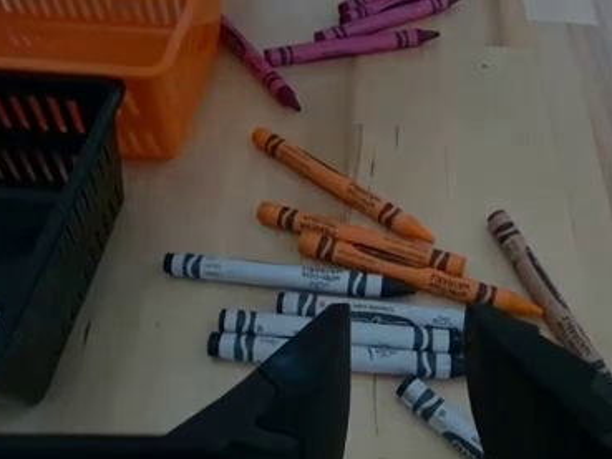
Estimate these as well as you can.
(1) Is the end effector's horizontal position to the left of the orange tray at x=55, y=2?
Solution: Nope
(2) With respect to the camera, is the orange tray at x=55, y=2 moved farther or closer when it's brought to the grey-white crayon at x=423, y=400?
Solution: Closer
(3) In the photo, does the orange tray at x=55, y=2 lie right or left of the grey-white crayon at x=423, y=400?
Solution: Left
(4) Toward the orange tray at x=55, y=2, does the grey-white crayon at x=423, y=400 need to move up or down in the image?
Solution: Up
